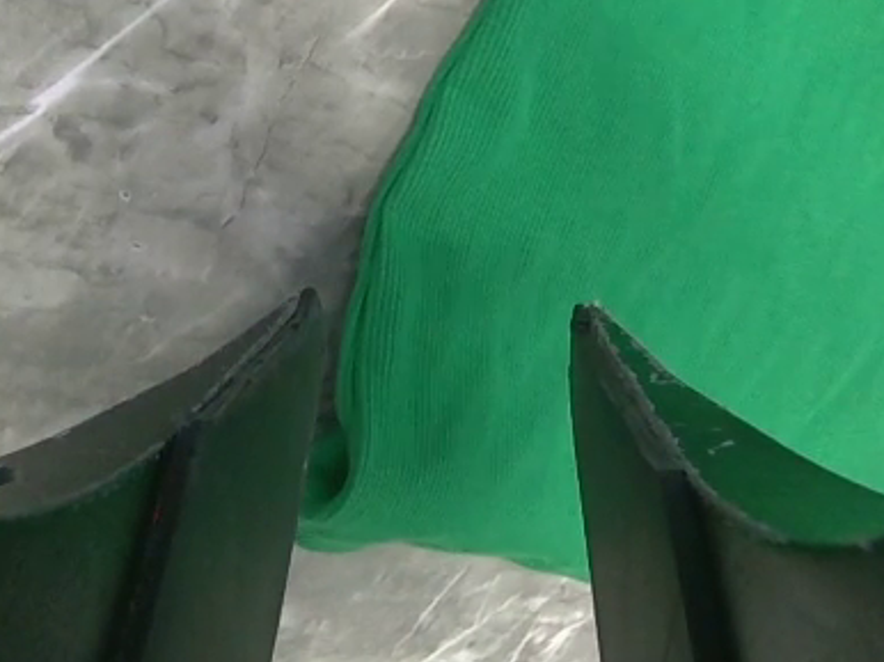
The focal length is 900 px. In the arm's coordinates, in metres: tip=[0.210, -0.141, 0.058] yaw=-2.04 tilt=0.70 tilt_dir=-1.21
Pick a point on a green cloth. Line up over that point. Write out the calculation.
Green cloth: at (827, 83)
Spot straight below the gripper: (335, 218)
Offset right in the picture ≈ 0.138 m
Offset up in the picture ≈ 0.015 m
Picture right, in the arm's axes = (cos(yaw), sin(yaw)) = (cos(-2.04), sin(-2.04)) = (-0.452, -0.892)
Picture up, in the arm's axes = (-sin(yaw), cos(yaw)) = (0.892, -0.452)
Move = offset right × picture right + offset up × picture up = 0.138 × (-0.452, -0.892) + 0.015 × (0.892, -0.452) = (-0.049, -0.130) m
New position = tip + move = (0.210, -0.141) + (-0.049, -0.130) = (0.161, -0.271) m
Length of the move = √((-0.049)² + (-0.130)²) = 0.139 m
Already lined up (within 0.02 m)? 0.139 ≥ 0.02, so no
